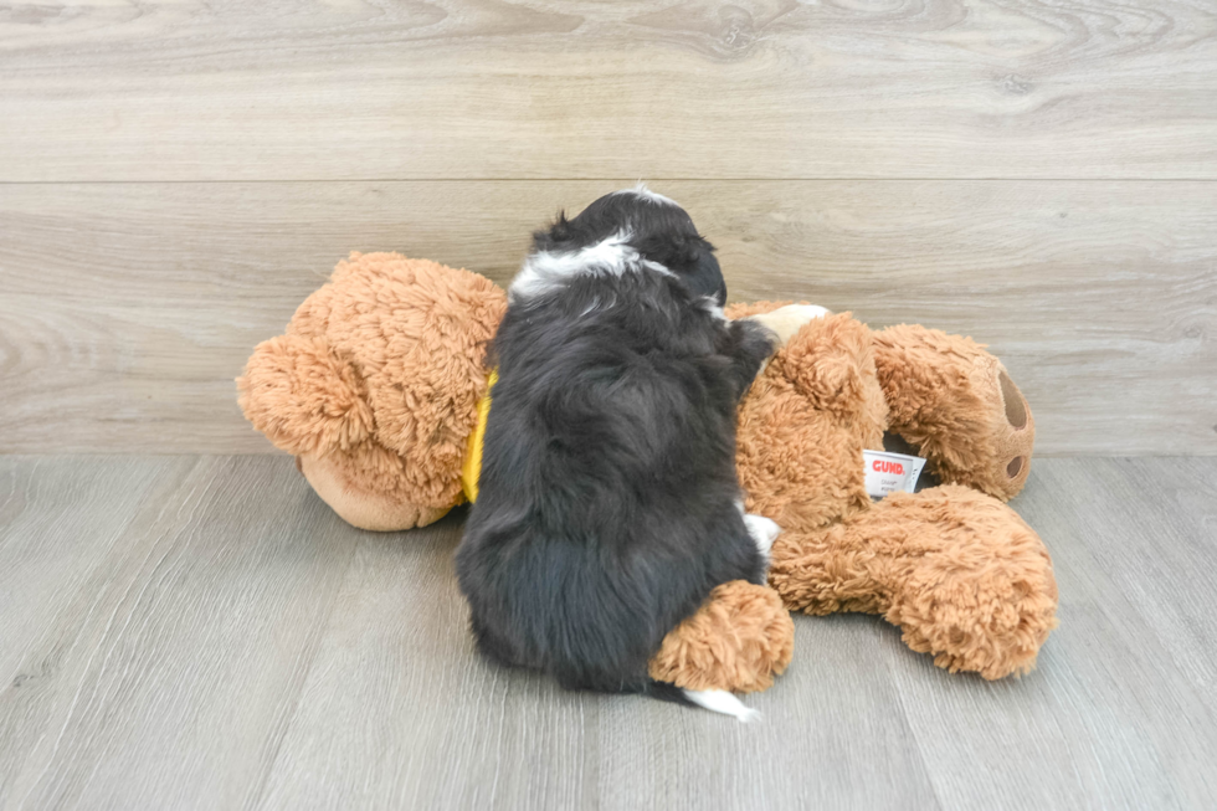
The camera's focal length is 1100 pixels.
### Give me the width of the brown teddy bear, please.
In reality, the brown teddy bear is 21.6 cm wide.

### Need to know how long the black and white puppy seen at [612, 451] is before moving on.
Lengthwise, the black and white puppy seen at [612, 451] comes in at around 25.8 cm.

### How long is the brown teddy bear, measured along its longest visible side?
Based on the photo, the length of the brown teddy bear is estimated at 47.2 cm.

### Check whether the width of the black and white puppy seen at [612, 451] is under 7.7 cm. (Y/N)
N

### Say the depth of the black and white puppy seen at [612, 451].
From the lens, the black and white puppy seen at [612, 451] is about 55.3 cm away.

